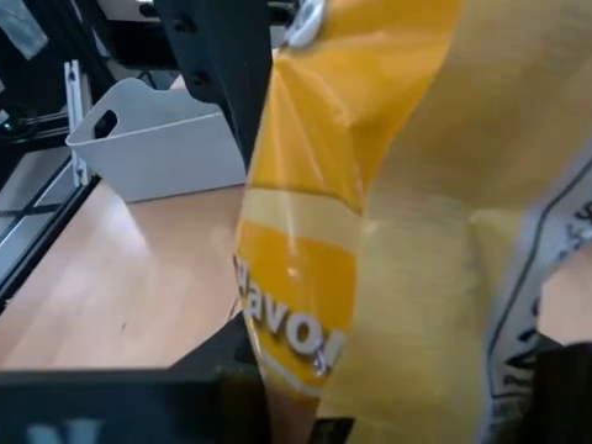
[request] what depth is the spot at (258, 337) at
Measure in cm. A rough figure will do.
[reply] Depth: 6 cm.
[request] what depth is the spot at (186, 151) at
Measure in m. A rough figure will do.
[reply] Close to 0.36 m.
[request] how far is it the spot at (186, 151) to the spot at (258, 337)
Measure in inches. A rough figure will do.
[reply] approx 13 in
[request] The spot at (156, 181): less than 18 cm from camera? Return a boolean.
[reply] false
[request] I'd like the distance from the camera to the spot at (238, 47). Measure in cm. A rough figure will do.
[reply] About 11 cm.
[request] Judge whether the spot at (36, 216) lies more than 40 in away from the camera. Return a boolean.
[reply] true
